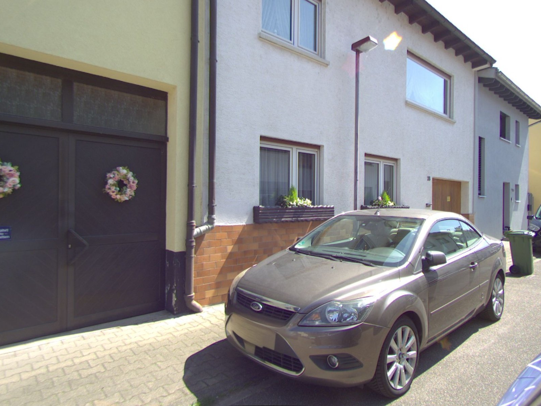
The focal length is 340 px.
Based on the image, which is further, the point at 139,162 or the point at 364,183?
the point at 364,183

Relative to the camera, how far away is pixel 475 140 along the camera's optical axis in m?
11.6

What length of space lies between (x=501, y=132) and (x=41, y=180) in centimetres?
1559

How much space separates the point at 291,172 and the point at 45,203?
3801mm

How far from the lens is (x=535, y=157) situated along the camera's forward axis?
18612 mm

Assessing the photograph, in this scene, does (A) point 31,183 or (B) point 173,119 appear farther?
(B) point 173,119

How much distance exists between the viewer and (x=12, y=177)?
140 inches

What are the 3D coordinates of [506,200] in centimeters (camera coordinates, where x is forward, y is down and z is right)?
(1409, -10, 985)

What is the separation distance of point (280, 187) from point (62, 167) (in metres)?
3.57

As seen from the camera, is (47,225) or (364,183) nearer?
(47,225)

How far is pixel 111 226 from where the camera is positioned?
4221 mm

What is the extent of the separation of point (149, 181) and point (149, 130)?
2.19 feet

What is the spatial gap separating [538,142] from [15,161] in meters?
23.1

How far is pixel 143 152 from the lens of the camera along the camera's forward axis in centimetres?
449

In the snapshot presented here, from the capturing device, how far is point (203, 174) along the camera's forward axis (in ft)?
15.7

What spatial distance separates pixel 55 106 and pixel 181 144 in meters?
1.47

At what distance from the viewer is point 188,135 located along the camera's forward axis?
4611 mm

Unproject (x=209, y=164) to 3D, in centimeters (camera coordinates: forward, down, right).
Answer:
(481, -54, -88)

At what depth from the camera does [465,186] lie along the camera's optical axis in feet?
38.0

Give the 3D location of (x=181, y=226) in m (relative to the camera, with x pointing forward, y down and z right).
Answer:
(4.59, 0.31, -1.21)

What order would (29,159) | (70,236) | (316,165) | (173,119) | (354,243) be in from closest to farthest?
(29,159)
(70,236)
(173,119)
(354,243)
(316,165)

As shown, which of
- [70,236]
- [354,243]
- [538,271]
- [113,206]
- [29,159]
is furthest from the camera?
[538,271]

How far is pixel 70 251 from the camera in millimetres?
3911
